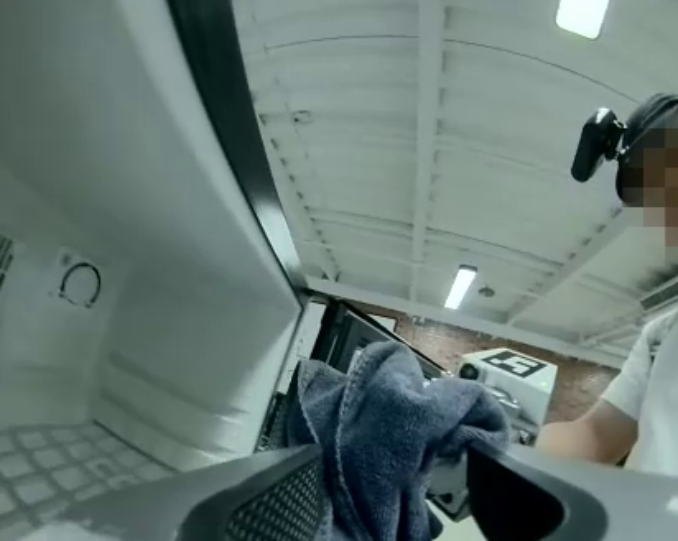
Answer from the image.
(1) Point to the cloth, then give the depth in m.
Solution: (382, 467), 0.07 meters
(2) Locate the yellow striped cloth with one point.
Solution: Not in this picture
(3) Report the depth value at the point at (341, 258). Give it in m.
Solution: 4.11 meters
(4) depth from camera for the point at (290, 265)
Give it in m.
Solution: 0.18 meters
